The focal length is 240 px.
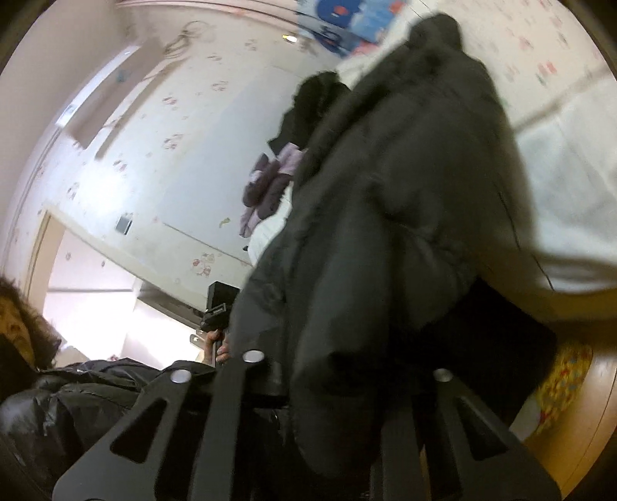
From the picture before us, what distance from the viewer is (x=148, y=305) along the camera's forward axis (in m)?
2.964

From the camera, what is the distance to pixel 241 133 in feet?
3.982

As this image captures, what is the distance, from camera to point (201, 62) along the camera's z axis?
121.2 centimetres

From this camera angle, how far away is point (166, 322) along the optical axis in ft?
9.615

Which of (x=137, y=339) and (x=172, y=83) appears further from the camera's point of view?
(x=137, y=339)

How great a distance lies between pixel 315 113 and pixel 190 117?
776 millimetres

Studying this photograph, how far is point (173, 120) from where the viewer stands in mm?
1112

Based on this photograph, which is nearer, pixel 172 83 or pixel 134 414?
pixel 134 414

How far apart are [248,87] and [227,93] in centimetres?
15.0

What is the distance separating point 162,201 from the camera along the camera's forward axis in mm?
1037

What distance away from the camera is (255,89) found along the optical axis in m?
1.283

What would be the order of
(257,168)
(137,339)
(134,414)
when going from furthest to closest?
(137,339) → (257,168) → (134,414)

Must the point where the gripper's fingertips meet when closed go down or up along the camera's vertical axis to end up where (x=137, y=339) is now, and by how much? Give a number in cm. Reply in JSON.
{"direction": "down", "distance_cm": 136.3}

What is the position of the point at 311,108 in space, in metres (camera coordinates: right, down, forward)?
(0.043, -0.650, 0.950)

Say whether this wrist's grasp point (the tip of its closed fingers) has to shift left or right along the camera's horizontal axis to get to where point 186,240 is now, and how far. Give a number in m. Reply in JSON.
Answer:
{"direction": "left", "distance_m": 0.568}

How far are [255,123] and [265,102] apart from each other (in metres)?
0.197

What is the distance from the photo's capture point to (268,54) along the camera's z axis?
1.239 meters

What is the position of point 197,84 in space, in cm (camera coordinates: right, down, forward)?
(-70.6, -110.6, 118.6)

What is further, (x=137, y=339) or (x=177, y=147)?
(x=137, y=339)

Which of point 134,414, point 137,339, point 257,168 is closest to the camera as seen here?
point 134,414

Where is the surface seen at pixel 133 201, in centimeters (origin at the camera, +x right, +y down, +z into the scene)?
(-89.0, -24.5, 98.7)

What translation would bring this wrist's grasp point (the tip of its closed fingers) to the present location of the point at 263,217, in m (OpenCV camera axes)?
(-0.140, -0.147, 0.706)

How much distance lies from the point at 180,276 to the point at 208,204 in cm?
38.2

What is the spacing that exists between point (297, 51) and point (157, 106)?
987 millimetres

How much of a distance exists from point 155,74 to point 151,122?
1.689 feet

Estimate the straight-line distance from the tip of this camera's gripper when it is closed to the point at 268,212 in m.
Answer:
0.719

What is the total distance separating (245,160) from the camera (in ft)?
3.922
